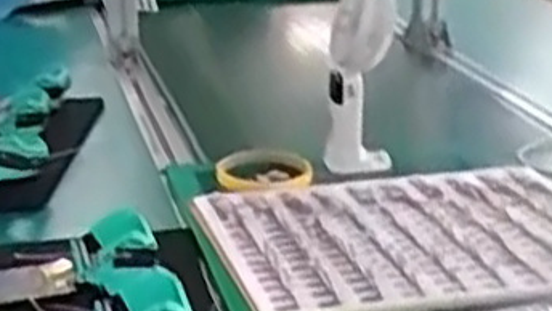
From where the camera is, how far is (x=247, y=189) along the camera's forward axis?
1.039 meters

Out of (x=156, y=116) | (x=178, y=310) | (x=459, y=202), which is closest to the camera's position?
(x=178, y=310)

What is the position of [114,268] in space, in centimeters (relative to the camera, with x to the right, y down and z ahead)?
(-12.5, 8.8, 84.5)

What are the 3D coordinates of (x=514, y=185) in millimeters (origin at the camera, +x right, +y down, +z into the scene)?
(221, 28, 1048)

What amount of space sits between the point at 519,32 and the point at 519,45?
0.022 meters

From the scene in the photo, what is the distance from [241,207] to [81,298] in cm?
20.6

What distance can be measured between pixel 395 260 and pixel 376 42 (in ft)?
0.913

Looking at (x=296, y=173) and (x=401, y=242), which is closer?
(x=401, y=242)

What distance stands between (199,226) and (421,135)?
0.762m

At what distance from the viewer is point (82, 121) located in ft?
4.925

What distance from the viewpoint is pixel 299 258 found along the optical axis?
2.885 ft

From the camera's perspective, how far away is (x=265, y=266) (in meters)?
0.870

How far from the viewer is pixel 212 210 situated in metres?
1.005

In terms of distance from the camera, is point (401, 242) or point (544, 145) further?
point (544, 145)

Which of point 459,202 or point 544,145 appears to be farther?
point 544,145

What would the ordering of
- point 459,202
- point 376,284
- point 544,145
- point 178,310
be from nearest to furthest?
point 178,310, point 376,284, point 459,202, point 544,145

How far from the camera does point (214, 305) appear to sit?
0.862 metres

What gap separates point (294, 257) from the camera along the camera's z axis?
880 mm

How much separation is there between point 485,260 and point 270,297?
184mm

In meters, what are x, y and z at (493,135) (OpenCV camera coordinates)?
(0.339, -0.031, 1.759)

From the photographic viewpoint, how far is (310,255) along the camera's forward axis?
0.884 meters

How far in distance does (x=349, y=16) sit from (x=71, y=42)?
1.294 metres

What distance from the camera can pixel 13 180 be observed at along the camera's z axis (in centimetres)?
115.4
